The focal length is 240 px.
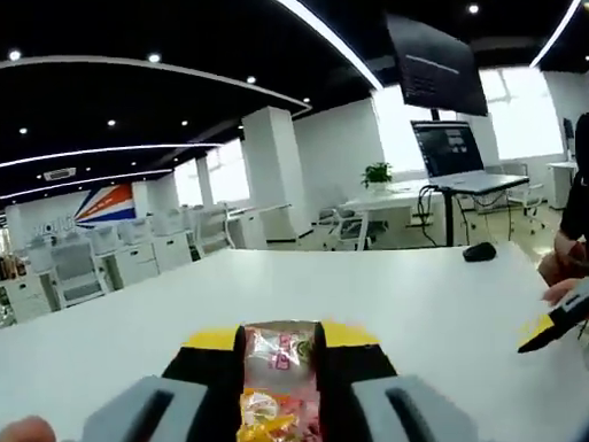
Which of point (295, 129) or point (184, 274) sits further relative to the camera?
point (295, 129)

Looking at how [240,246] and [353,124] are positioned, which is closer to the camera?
[240,246]

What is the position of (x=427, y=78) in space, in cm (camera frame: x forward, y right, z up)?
(61.7, 45.6, 46.6)

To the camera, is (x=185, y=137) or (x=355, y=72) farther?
(x=185, y=137)

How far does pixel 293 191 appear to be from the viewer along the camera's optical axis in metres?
4.452

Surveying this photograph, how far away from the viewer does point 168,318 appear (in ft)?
1.588

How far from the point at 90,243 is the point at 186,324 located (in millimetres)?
1737

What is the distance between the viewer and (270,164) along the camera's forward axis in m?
4.299

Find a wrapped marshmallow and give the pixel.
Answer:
(278, 395)

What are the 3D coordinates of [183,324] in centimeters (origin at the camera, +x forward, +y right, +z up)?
(45.9, -24.1, -23.1)

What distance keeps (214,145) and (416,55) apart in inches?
217.15

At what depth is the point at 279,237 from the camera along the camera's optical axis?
14.116ft

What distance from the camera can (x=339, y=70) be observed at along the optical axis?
11.488 ft

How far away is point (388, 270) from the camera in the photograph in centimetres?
58.0

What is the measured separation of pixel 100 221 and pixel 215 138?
13.109 feet

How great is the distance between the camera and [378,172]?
267.5 cm

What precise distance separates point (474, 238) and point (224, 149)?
5408 millimetres

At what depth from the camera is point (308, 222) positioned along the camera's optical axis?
472.6cm
